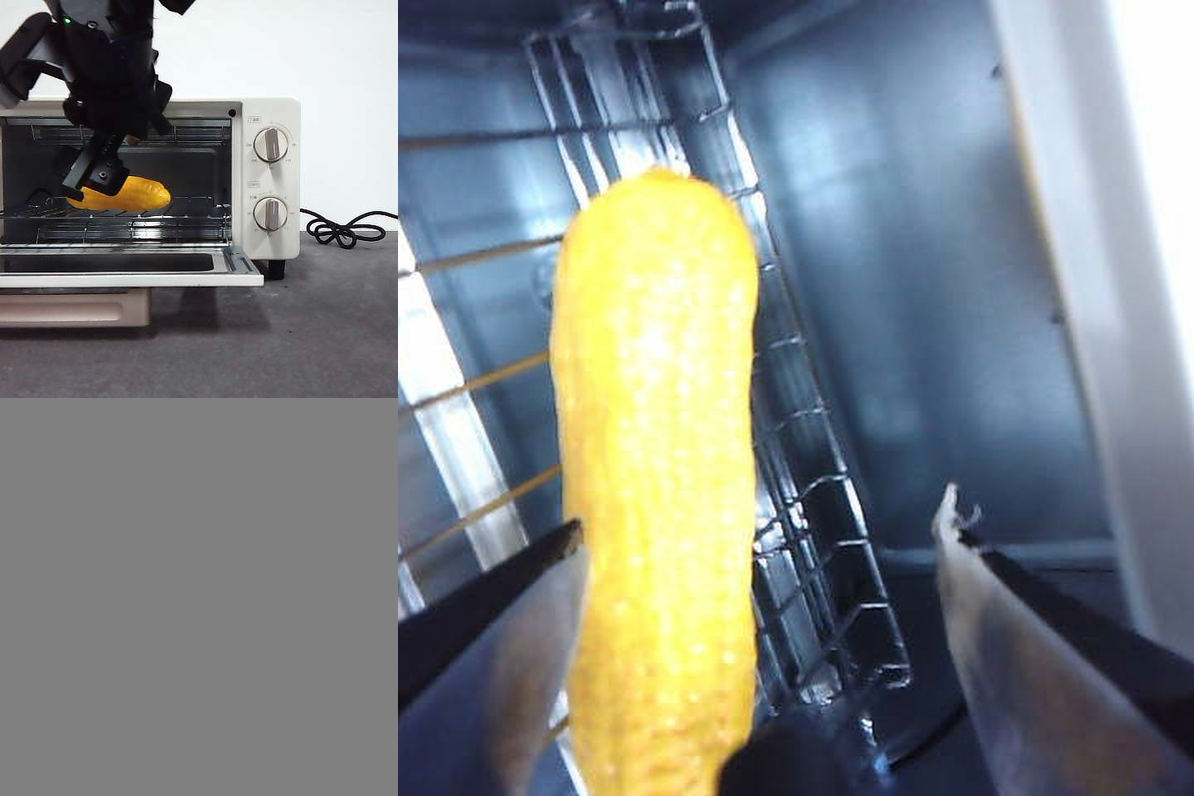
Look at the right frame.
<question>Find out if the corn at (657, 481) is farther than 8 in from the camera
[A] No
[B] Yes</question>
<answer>A</answer>
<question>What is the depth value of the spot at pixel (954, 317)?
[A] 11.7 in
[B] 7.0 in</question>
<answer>A</answer>
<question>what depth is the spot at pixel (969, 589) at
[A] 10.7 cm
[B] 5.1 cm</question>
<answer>A</answer>
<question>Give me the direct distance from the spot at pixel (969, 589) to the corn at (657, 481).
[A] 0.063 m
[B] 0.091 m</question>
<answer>A</answer>
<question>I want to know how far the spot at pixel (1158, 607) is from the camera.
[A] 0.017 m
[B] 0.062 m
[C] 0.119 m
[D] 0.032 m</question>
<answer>C</answer>
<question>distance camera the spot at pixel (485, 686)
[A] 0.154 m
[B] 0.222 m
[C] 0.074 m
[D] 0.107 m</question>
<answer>C</answer>
